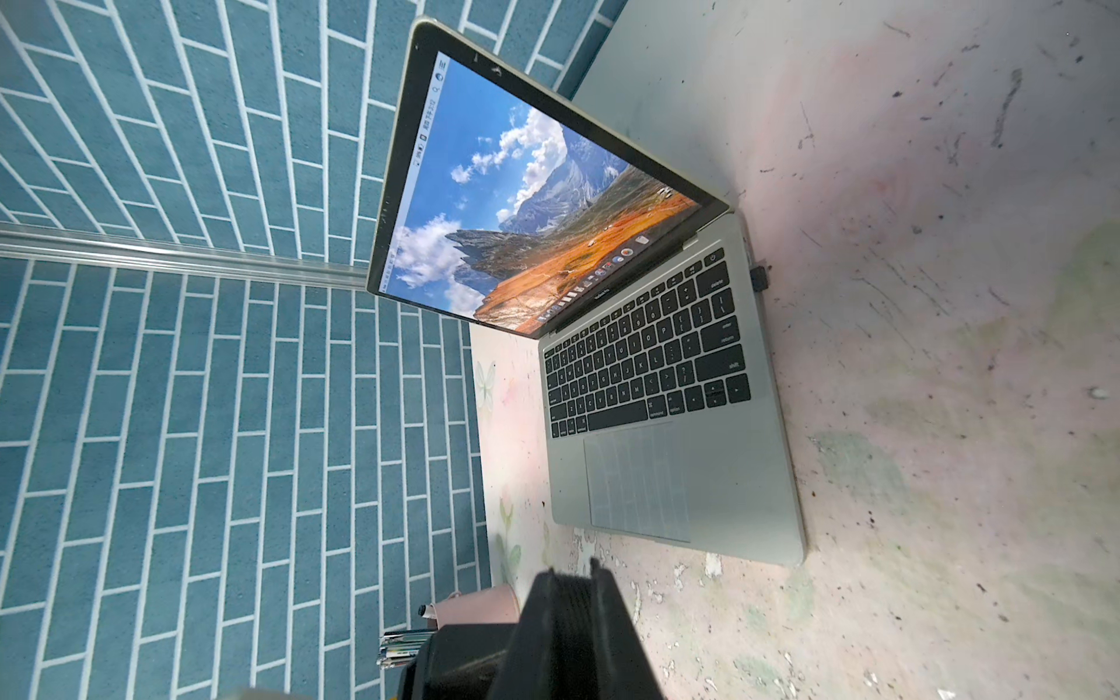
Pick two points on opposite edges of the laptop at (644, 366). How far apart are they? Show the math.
Real size ≈ 32.9 cm
Edges: (404, 69), (801, 560)
Size in the image = √((801 − 404)² + (560 − 69)²) = 631 px
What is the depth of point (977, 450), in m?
0.172
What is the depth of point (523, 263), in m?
0.343
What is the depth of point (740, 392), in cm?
26.6
